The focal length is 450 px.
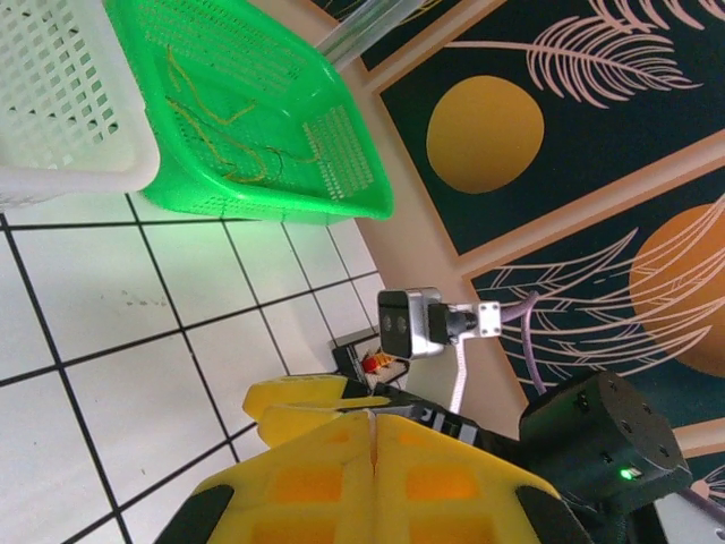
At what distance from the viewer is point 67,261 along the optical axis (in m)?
0.321

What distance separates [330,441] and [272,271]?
439mm

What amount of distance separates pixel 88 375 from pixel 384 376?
1.159 feet

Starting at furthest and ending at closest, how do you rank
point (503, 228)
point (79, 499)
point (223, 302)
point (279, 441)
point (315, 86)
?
point (503, 228) → point (315, 86) → point (223, 302) → point (79, 499) → point (279, 441)

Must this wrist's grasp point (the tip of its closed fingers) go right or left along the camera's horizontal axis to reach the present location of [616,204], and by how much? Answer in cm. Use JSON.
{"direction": "right", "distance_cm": 35.8}

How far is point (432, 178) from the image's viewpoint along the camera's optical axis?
73.9cm

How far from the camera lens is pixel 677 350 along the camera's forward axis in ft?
2.000

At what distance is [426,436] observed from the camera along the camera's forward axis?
0.080 m

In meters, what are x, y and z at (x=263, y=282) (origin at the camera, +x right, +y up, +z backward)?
(-0.105, -0.009, -0.486)

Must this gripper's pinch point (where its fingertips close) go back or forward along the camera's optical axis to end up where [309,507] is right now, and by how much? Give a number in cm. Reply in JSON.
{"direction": "back", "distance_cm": 3.3}

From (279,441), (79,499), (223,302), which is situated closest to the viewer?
(279,441)

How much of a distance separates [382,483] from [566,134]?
27.03 inches

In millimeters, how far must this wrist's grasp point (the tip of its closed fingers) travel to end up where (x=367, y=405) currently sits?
127

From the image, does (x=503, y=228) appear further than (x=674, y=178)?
Yes

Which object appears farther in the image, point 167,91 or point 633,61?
point 633,61

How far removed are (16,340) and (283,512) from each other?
0.297m

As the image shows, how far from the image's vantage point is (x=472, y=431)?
8.85 inches

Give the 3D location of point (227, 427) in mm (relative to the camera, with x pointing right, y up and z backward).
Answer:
(-111, -128, -373)

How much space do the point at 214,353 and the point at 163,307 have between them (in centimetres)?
5.9

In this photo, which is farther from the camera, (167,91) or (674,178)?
(674,178)

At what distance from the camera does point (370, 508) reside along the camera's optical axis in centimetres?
6.1

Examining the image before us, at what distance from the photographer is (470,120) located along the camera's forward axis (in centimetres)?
69.9

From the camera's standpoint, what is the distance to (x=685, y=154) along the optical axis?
57.8cm

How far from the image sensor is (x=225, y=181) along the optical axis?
34.8cm

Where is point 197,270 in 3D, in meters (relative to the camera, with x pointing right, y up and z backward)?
(-0.152, 0.004, -0.417)

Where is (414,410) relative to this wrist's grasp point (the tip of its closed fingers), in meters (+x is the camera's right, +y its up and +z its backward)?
(0.025, -0.032, -0.123)

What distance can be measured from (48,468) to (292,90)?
1.807ft
